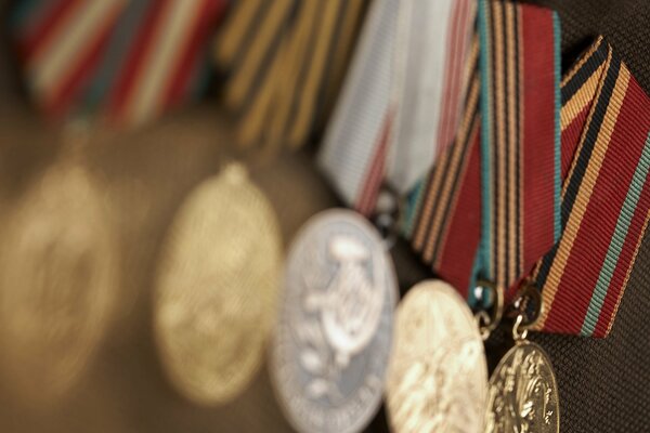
What's the span of the blurred gold medal near (217, 288) along its longest direction? Round it. Answer: about 4 centimetres
If I'm looking through this camera, how far away is the blurred gold medal near (217, 288)? Round it. Answer: about 27 centimetres
